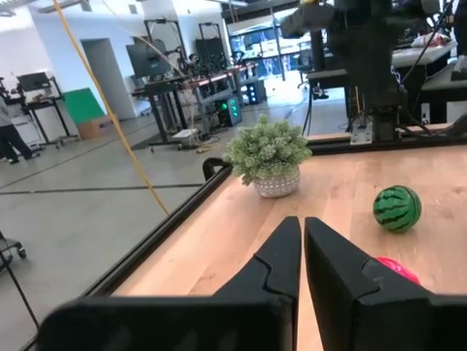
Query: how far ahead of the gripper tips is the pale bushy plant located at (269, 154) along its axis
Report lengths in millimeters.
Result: Looks like 412 mm.
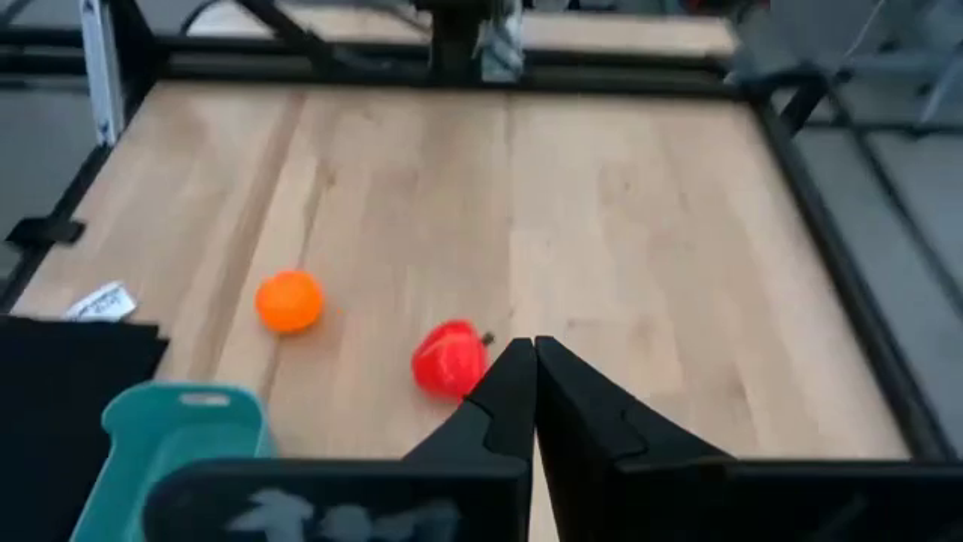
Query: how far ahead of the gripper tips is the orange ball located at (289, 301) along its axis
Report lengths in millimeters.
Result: Looks like 253 mm.
